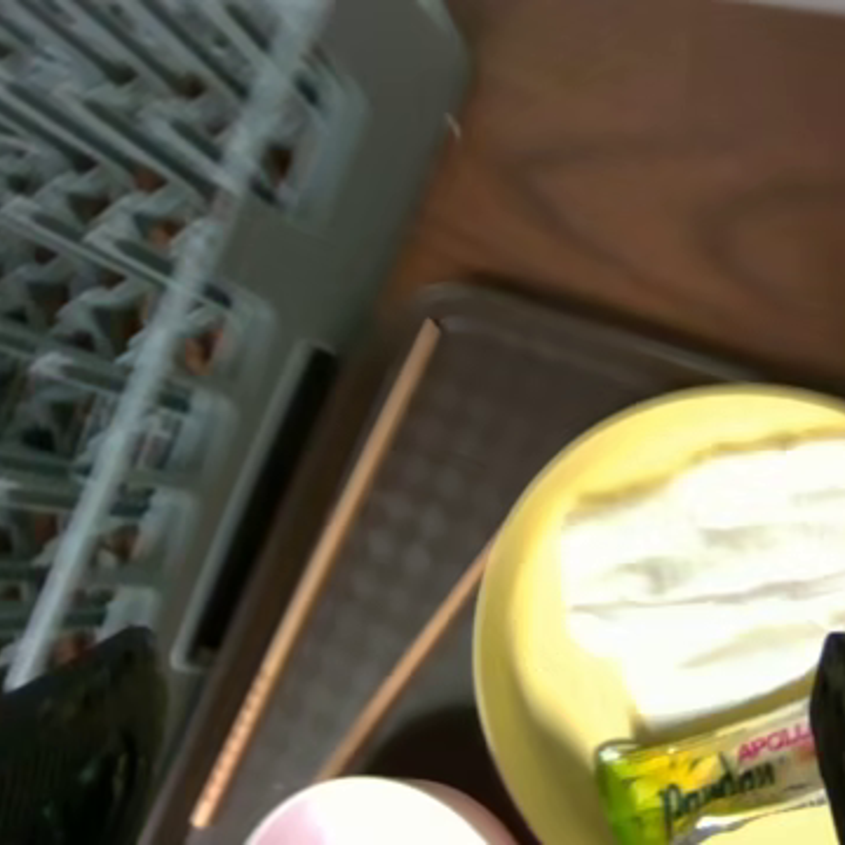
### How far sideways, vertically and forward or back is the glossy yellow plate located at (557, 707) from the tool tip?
Right 29 mm / down 149 mm / forward 147 mm

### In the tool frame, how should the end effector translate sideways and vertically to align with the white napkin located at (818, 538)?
Right 112 mm / down 69 mm

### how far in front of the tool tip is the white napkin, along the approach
~142 mm

